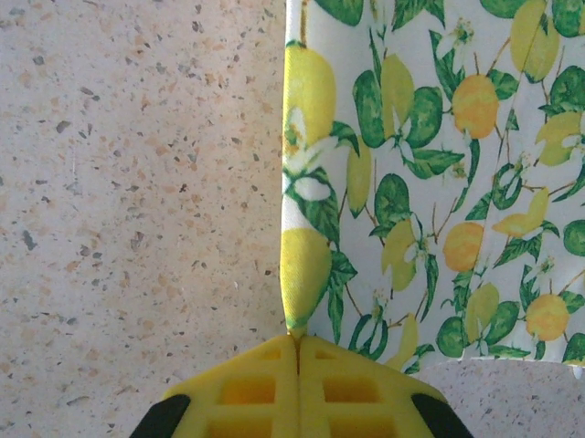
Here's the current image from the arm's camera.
Assess if the point at (476, 235) is at a larger distance from the camera than the point at (76, 136).

Yes.

Estimate how far from the lens the point at (566, 71) is. [m] No need to be exact.

0.14

Which is farther from the spot the photo was taken from, the point at (269, 53) or the point at (238, 361)?

point at (269, 53)

Relative to the camera, is the point at (545, 171) nearer than the point at (73, 337)?

No.

